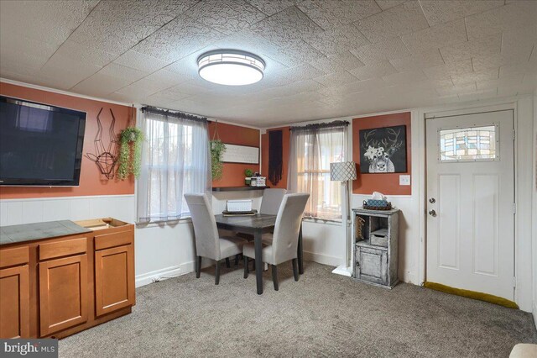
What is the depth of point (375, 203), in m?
3.461
